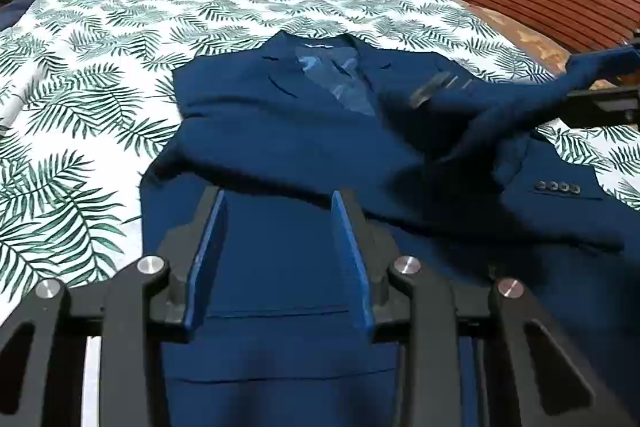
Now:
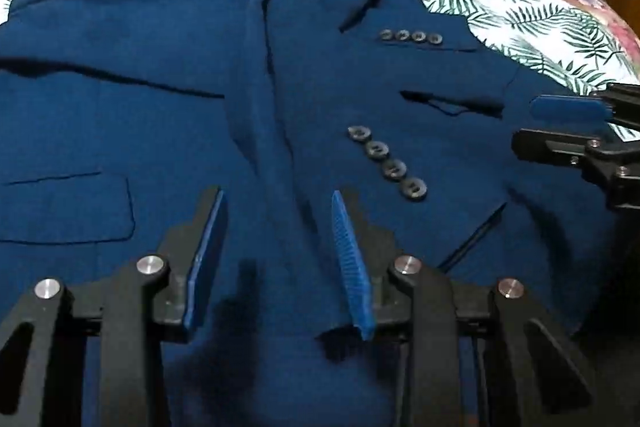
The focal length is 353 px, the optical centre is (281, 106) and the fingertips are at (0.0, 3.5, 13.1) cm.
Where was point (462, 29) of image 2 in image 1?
[591, 178]
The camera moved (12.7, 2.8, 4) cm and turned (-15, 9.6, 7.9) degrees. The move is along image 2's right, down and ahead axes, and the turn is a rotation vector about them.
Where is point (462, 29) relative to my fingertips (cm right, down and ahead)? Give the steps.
In image 1: (591, 178)
Lens distortion: too large to triangulate
Estimated depth ~ 28.7 cm
Right of the camera ~ 16.5 cm
Down from the camera ~ -7.0 cm
From the fingertips = (right, down, depth) - fingertips = (16.5, -7.0, 28.7) - (0.0, 3.5, 13.1) = (16.5, -10.5, 15.6) cm
Would closing now pinch that exact spot? no
